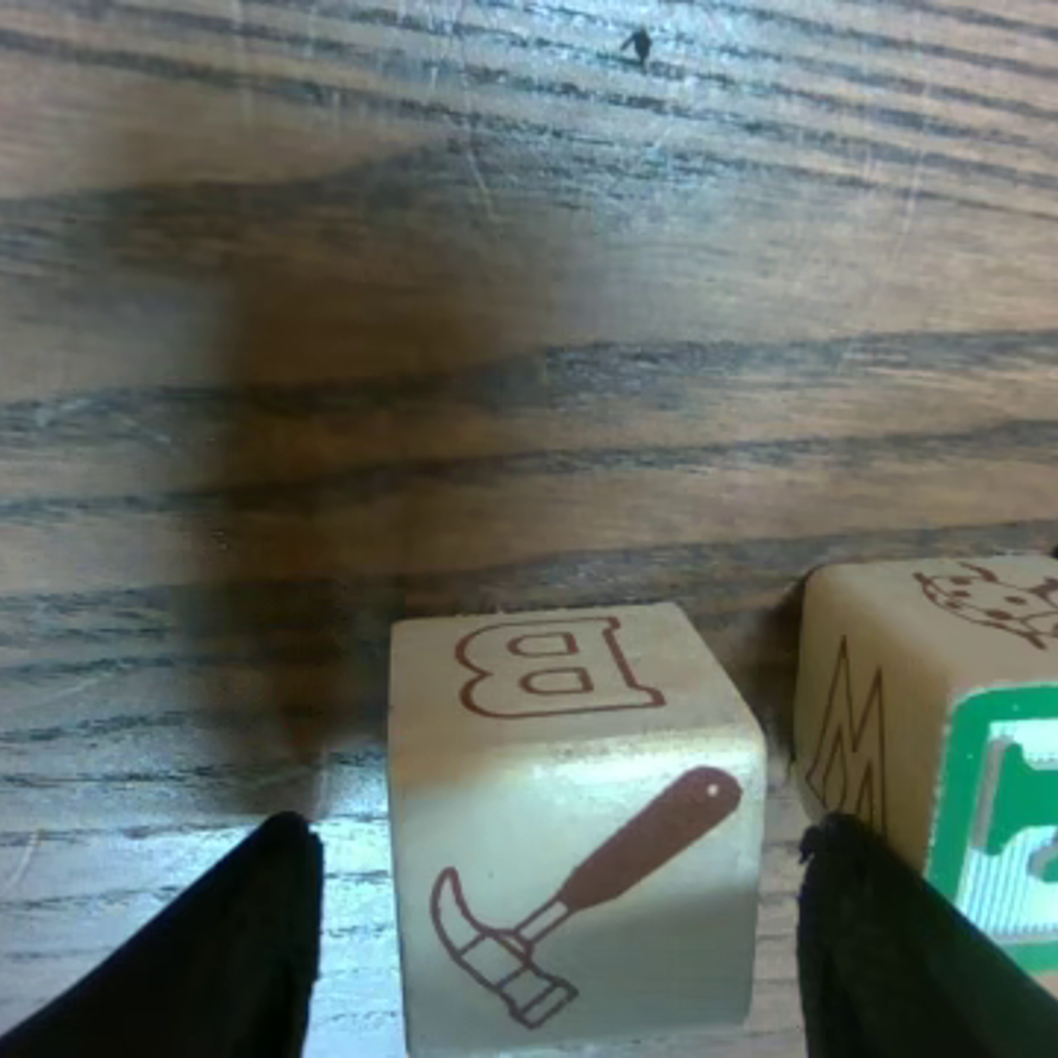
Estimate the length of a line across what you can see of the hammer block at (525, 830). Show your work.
Physical size ~ 2.9 cm
Edge pixels: (391, 840), (761, 815)
Size in pixels = sqrt((761 - 391)**2 + (840 - 815)**2) = 371 px
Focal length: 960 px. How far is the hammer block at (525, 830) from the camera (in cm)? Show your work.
Distance from the camera = focal length * physical size / size in pixels = 960 * 2.9 / 371 = 7.5 cm
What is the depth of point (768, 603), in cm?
10.7
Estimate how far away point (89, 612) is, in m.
0.097
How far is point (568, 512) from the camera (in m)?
0.101
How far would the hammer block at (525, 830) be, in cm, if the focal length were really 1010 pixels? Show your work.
Distance from the camera = focal length * physical size / size in pixels = 1010 * 2.9 / 371 = 7.9 cm
